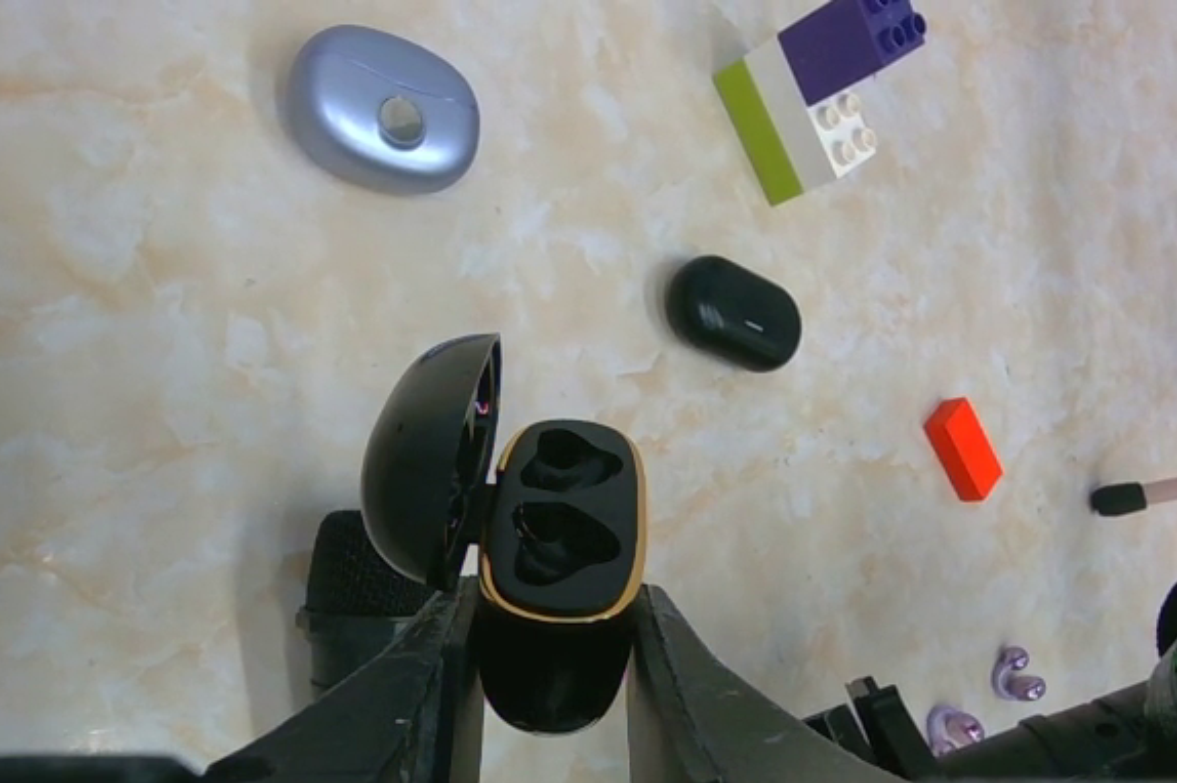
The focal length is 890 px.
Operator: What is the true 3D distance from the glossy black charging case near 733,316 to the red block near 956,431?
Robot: 17.1 cm
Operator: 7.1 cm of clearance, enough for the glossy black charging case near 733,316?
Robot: Yes
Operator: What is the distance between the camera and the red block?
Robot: 45.4 cm
